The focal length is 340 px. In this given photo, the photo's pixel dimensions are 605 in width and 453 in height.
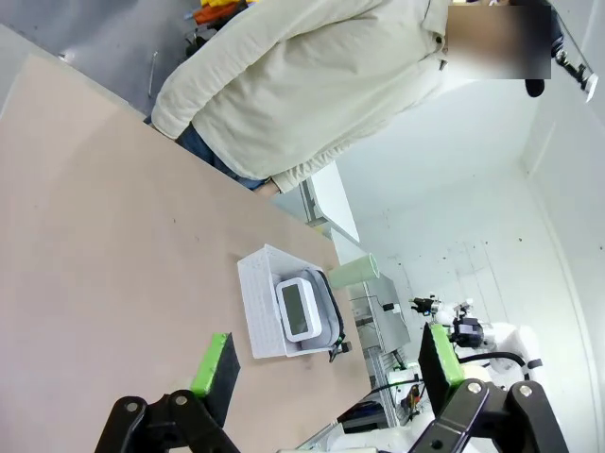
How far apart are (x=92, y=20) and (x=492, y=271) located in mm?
4205

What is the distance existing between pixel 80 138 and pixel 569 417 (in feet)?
13.315

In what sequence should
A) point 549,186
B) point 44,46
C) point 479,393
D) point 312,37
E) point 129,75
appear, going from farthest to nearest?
point 549,186 > point 129,75 > point 44,46 > point 312,37 > point 479,393

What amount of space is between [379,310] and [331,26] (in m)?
1.998

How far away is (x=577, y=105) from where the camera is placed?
2.176 metres

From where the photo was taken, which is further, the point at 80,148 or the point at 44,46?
the point at 44,46

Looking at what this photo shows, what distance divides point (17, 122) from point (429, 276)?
384.8 centimetres

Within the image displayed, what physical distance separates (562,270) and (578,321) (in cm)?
58.1

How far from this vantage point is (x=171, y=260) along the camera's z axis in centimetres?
49.6

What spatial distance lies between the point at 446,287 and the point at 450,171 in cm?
130.7

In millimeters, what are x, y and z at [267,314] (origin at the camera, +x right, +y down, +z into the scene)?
(-62, 150, 602)

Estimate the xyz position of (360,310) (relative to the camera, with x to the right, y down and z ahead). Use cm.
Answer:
(39.2, 53.4, 224.4)

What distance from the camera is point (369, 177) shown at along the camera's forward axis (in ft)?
12.028

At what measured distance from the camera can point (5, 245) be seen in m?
0.255

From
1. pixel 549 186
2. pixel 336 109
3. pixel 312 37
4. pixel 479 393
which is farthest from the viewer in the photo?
pixel 549 186

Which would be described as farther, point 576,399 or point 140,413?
point 576,399

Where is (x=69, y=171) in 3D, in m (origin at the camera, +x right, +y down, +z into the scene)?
(-0.297, -0.077, 0.362)

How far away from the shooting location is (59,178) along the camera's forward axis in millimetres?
344

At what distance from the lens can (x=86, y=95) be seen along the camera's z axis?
0.416m

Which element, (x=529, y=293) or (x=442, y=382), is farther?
(x=529, y=293)

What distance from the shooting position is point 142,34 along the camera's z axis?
2.103 metres

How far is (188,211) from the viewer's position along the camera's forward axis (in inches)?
22.82

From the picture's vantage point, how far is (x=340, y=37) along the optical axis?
551 mm
